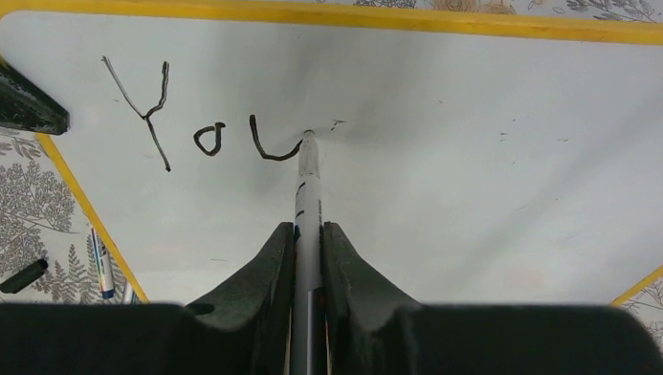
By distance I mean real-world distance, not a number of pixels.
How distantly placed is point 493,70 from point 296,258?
101 millimetres

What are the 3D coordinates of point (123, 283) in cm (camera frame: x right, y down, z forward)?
(-18.5, 8.6, 35.9)

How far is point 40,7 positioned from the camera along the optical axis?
0.444ft

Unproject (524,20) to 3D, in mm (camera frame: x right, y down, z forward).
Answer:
(65, -57, 142)

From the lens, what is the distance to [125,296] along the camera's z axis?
356mm

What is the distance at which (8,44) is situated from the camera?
146 mm

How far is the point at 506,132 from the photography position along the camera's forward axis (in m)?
0.179

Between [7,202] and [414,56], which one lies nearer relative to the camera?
[414,56]

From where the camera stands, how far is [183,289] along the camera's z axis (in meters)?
0.299

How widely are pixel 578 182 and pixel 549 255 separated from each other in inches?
2.69

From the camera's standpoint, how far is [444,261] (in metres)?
0.262

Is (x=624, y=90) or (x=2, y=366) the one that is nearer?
(x=2, y=366)

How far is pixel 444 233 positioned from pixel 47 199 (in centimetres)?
34.2

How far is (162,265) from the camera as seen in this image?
0.271 meters

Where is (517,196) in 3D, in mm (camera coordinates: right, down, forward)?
(93, 5, 212)

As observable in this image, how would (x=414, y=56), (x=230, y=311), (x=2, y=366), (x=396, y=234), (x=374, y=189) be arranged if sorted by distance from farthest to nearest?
1. (x=396, y=234)
2. (x=374, y=189)
3. (x=414, y=56)
4. (x=230, y=311)
5. (x=2, y=366)

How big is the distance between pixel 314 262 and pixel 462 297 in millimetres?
214

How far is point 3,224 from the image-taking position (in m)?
0.356

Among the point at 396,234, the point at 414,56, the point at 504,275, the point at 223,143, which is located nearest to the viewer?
the point at 414,56

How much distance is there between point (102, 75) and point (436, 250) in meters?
0.198

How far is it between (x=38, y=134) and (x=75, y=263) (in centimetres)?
22.6

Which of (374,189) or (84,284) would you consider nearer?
(374,189)

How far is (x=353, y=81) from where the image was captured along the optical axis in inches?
6.28
